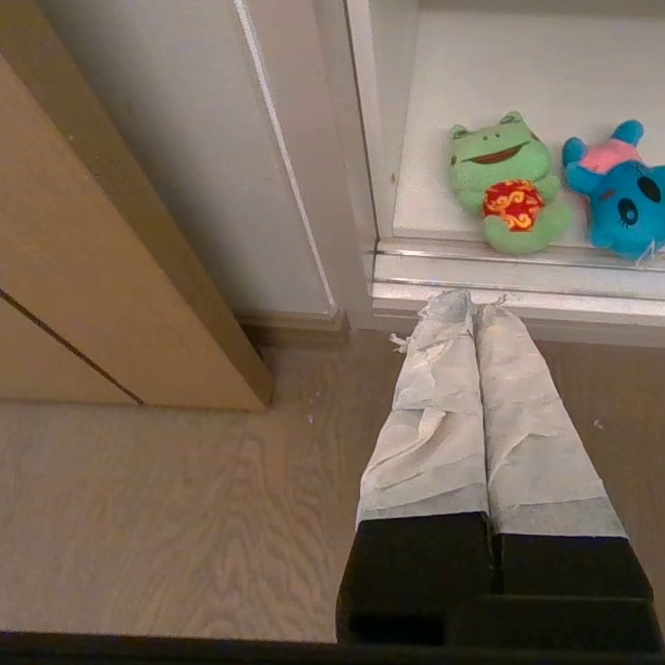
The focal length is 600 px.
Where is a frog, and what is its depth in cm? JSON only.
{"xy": [502, 178], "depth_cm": 72.1}
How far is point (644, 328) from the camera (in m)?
0.761
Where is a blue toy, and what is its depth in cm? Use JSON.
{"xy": [637, 218], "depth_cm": 68.1}
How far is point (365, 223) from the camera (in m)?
0.662
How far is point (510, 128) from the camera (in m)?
0.744
